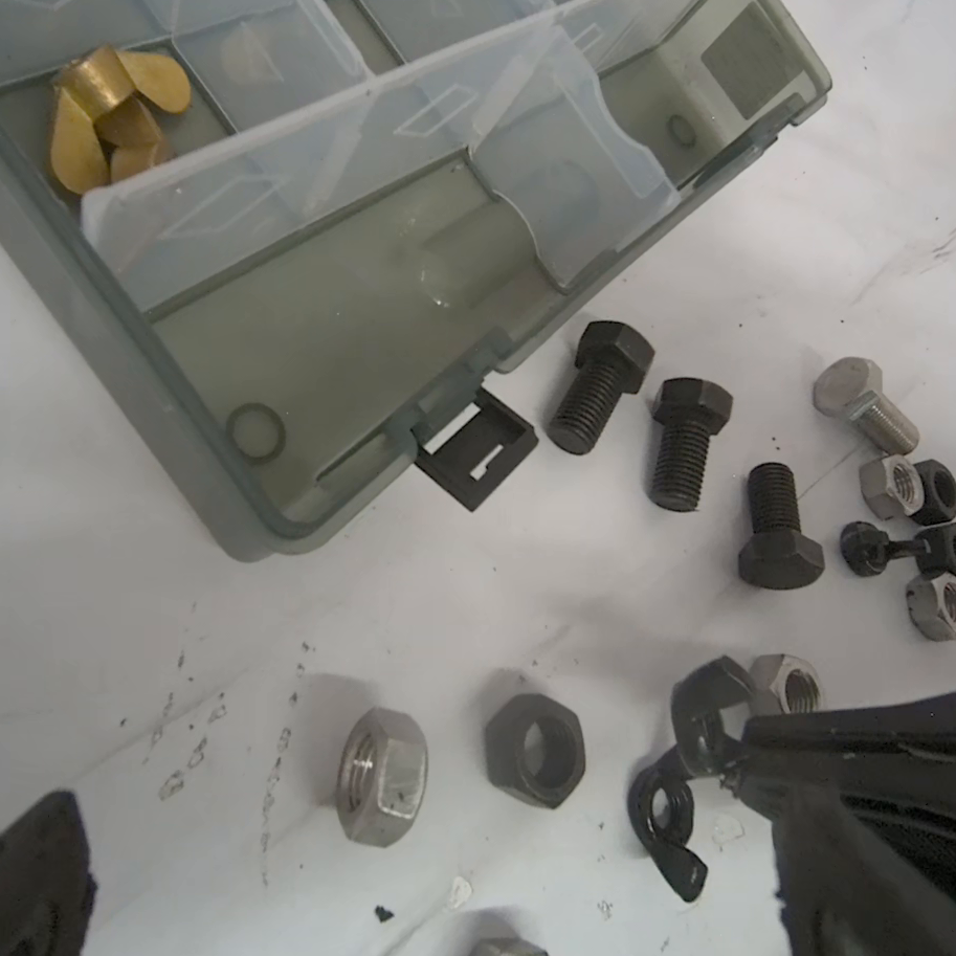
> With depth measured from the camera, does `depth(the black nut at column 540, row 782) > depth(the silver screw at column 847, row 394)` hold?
No
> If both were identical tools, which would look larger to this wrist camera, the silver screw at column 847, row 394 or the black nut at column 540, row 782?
The black nut
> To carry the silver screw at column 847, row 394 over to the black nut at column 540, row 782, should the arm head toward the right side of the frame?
No
